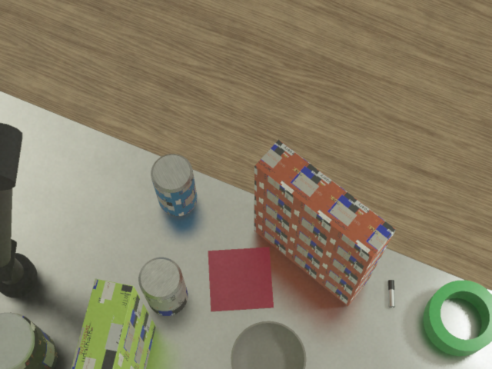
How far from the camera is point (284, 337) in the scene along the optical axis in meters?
1.31

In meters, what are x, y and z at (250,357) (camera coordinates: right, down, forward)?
(0.007, 0.273, 1.302)

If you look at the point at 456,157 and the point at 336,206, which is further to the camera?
the point at 456,157

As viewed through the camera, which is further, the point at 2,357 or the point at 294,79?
the point at 294,79

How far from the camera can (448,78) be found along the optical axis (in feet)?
7.67

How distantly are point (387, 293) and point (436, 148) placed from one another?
3.292ft

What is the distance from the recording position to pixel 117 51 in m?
2.38

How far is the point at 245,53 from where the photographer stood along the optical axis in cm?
237.1

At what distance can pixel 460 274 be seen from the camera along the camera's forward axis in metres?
2.14

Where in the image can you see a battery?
(391, 294)

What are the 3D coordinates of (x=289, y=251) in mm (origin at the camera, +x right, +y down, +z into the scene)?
(70, 108, 1326)

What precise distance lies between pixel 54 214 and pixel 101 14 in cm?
116.8

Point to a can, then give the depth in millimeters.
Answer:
(174,184), 1281 millimeters

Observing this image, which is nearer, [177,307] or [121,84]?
[177,307]

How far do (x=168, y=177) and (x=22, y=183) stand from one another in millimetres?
293

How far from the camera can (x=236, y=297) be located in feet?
4.39

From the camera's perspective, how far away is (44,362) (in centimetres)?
123.9

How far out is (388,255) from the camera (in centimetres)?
136.5

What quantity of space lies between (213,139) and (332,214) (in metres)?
1.22
